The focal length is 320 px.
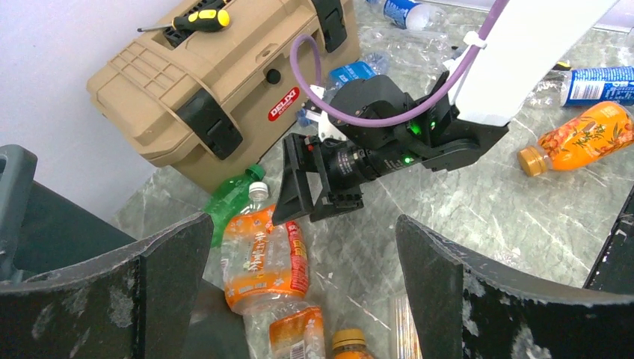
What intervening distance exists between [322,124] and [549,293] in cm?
36.6

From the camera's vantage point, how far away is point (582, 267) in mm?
377

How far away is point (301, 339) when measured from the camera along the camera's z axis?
0.386m

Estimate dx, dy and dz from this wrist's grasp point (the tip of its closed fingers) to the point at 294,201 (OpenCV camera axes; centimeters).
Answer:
(-2.2, 0.8, 25.8)

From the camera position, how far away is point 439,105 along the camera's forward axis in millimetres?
313

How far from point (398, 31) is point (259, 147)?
378mm

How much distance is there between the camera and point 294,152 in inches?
15.51

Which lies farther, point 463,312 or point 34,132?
point 34,132

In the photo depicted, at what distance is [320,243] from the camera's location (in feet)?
1.607

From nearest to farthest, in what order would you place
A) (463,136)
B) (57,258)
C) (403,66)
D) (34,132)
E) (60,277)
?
(60,277) < (57,258) < (463,136) < (34,132) < (403,66)

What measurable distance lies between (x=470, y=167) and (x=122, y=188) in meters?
0.648

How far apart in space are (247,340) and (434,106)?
0.386m

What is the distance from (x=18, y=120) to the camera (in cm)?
48.5

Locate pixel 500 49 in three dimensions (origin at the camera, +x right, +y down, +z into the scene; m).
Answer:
(0.140, -0.100, 0.242)

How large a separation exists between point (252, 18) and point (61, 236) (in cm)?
37.6

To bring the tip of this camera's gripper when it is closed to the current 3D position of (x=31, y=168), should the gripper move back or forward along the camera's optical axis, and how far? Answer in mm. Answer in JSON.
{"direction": "forward", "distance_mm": 62}

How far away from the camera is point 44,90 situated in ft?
1.613

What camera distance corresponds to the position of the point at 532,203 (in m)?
0.428

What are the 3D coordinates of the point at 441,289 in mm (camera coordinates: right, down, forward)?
(37, 32, 96)

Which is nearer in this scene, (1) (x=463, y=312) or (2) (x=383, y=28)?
(1) (x=463, y=312)

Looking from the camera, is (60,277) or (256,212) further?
(256,212)

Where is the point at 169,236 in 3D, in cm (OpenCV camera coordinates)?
(-4.9, 1.8, 10.8)

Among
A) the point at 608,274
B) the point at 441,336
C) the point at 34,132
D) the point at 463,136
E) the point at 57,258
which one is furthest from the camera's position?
the point at 34,132

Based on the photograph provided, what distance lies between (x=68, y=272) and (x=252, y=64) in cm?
42.6

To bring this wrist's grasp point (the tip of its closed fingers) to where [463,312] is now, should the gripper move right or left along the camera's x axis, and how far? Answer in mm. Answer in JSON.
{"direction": "right", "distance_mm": 44}

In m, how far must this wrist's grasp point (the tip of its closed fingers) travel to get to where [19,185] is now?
0.185

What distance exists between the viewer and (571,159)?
402 millimetres
